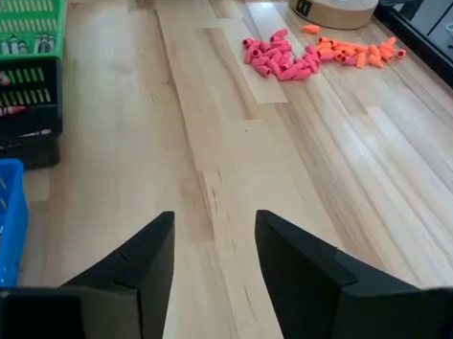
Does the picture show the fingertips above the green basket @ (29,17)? No.
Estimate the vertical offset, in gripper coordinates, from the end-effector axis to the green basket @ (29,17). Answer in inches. It's 3.9 in up in the gripper's frame.
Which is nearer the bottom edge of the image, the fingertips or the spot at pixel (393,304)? The spot at pixel (393,304) is closer to the bottom edge than the fingertips.
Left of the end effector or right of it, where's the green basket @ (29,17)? Left!
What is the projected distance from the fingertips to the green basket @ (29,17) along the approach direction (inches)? 13.9 in more.
